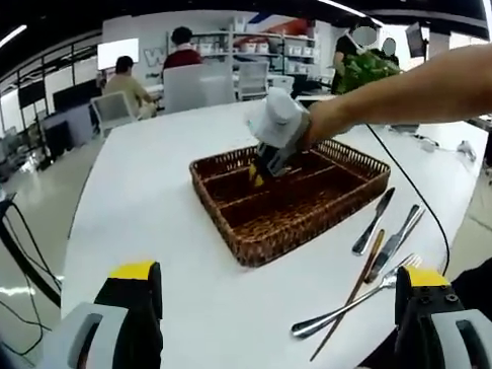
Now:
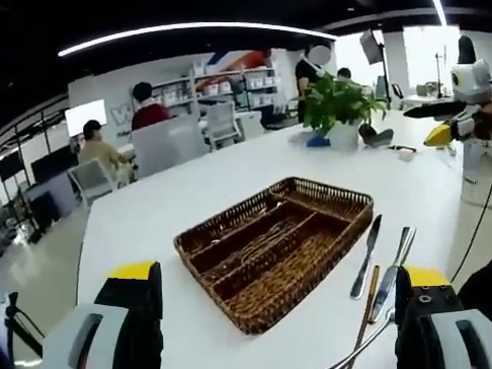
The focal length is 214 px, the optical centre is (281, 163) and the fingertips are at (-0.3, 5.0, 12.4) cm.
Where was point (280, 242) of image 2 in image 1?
[295, 183]
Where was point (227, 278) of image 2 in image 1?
[236, 204]
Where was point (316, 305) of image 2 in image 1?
[317, 251]
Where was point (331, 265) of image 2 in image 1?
[339, 218]
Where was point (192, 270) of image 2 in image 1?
[203, 192]
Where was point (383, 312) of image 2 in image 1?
[380, 275]
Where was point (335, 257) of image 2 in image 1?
[345, 211]
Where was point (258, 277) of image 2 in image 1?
[266, 214]
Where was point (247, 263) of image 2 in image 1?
[259, 194]
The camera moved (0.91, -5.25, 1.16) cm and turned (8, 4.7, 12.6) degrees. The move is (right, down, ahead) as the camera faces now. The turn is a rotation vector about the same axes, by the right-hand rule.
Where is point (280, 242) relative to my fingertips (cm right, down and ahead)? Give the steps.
Match in image 1: (295, 183)
Lens distortion: too large to triangulate
Depth by eye ≈ 35.2 cm
Right of the camera ≈ -0.1 cm
Down from the camera ≈ 13.6 cm
Offset = (right, down, depth) - fingertips = (-0.1, 13.6, 35.2) - (-0.3, 5.0, 12.4) = (0.2, 8.6, 22.8) cm
Between the fingers? no
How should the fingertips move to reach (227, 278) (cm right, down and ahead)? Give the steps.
Match in image 1: (236, 204)
Lens distortion: too large to triangulate
Depth by eye ≈ 28.0 cm
Right of the camera ≈ -8.1 cm
Down from the camera ≈ 17.1 cm
Offset = (right, down, depth) - fingertips = (-8.1, 17.1, 28.0) - (-0.3, 5.0, 12.4) = (-7.8, 12.1, 15.6) cm
Between the fingers? no
